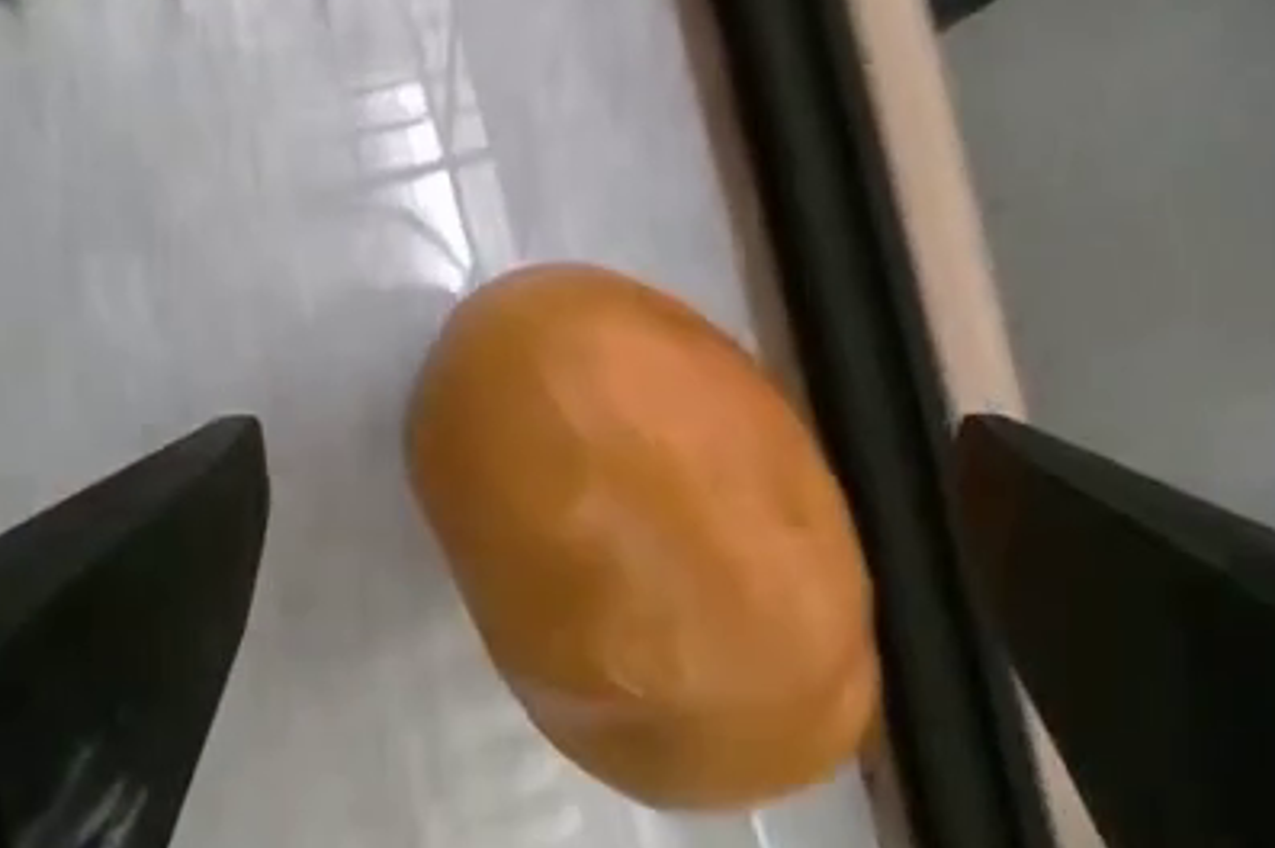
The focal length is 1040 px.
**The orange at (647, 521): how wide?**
about 0.062m

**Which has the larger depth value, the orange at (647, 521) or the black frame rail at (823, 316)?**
the black frame rail

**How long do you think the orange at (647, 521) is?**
about 0.095m

